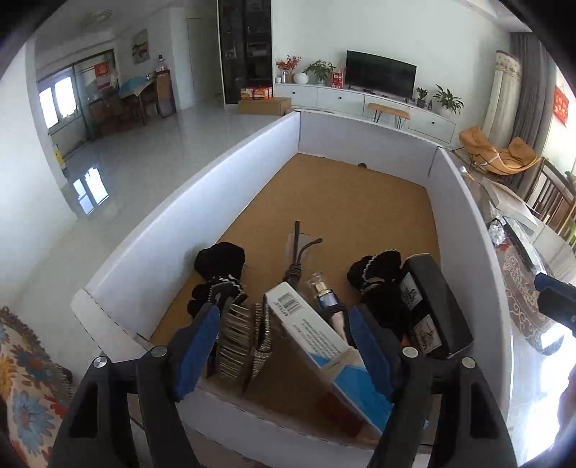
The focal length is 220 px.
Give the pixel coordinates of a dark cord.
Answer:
(296, 265)

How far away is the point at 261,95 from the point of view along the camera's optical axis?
231.1 centimetres

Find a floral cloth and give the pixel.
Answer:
[25, 377]

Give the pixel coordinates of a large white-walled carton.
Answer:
(179, 223)

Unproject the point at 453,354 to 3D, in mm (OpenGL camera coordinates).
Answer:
(132, -81, -118)

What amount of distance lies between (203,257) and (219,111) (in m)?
3.408

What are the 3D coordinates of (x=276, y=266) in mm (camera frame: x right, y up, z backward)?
(-7, -20, -255)

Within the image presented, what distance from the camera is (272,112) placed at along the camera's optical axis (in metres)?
2.354

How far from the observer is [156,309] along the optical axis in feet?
0.646

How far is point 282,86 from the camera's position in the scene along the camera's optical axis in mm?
2308

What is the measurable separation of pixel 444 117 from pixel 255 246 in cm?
297.9

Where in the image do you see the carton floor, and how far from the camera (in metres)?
[360, 194], 0.355 metres

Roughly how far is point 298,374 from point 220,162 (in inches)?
9.37

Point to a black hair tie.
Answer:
[219, 259]

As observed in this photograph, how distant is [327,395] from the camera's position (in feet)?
0.522

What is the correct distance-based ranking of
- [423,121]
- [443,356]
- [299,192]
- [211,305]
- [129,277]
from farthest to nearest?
[423,121] > [299,192] > [129,277] > [443,356] > [211,305]

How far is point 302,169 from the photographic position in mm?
409

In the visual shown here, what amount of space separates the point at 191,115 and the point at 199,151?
5.466 feet

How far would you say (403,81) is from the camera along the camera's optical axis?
1788mm

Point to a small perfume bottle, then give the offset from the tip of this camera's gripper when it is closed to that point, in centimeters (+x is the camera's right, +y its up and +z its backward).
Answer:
(324,292), offset (3.9, -0.5, -7.1)

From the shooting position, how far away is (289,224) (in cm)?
30.4

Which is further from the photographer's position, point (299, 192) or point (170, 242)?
point (299, 192)

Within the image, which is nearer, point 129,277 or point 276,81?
point 129,277
